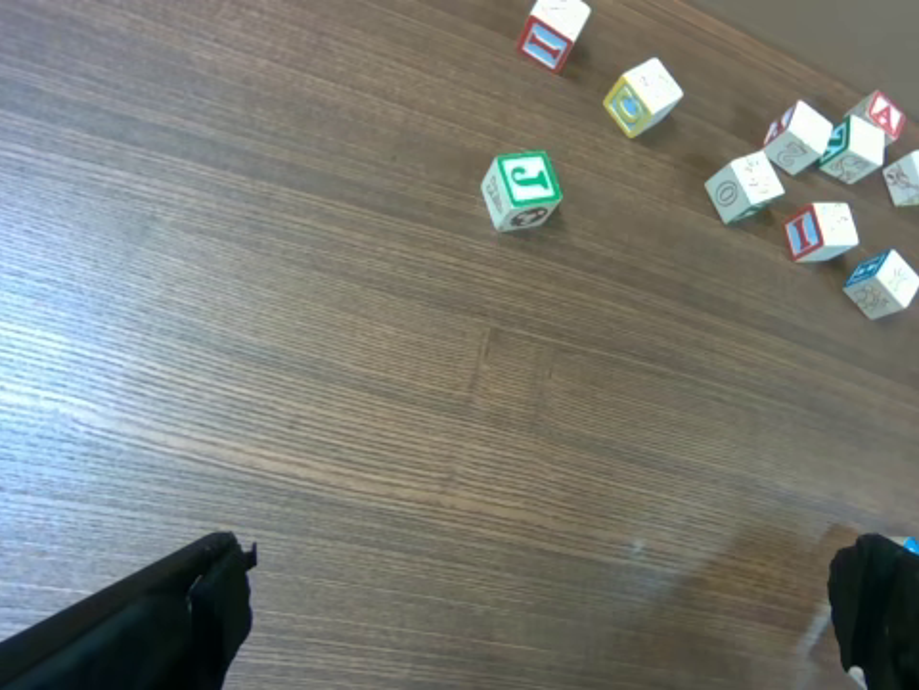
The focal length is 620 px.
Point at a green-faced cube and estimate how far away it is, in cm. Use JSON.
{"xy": [523, 198], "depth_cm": 31.7}
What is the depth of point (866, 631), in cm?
9.2
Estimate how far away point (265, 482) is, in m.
0.27
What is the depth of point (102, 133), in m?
0.28
